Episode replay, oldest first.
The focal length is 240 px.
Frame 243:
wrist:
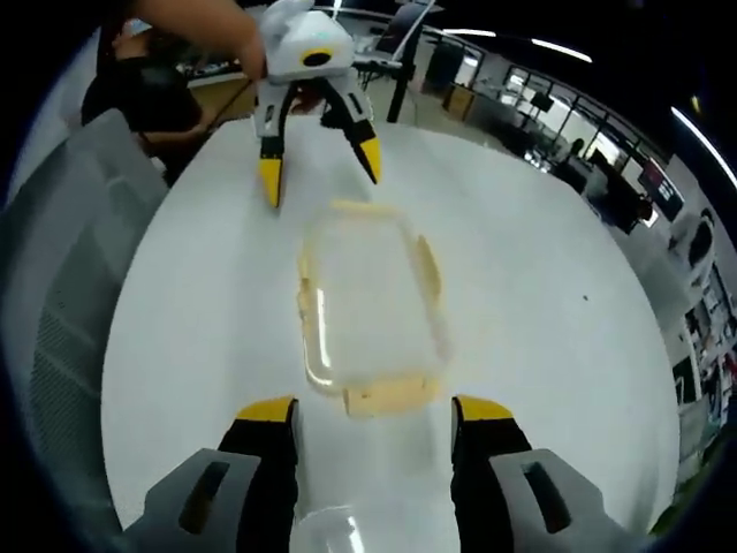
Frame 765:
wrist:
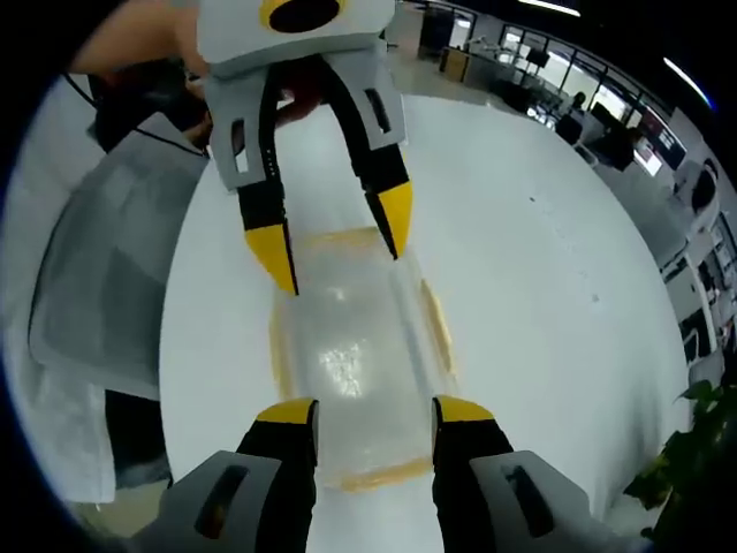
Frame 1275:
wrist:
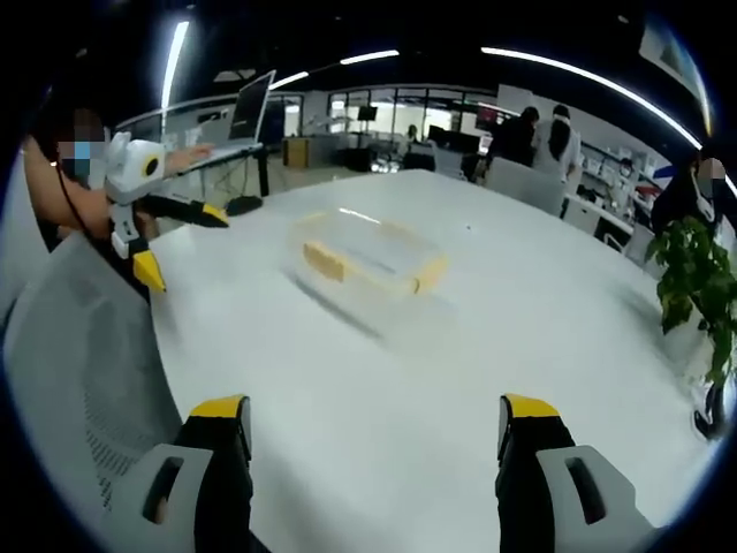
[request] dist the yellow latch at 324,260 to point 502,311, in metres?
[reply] 0.234 m
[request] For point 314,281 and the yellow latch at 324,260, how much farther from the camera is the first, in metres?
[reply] 0.071 m
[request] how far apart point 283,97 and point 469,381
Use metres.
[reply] 6.124 m
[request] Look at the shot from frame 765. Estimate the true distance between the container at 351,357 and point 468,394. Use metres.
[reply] 0.118 m
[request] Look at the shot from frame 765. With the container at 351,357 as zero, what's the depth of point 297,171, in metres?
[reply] 0.122 m
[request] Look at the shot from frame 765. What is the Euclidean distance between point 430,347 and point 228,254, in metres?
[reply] 0.253 m
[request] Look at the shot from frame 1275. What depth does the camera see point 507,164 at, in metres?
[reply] 1.159 m
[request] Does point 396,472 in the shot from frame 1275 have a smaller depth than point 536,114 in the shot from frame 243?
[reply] Yes
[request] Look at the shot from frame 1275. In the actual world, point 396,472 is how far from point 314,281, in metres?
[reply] 0.245 m
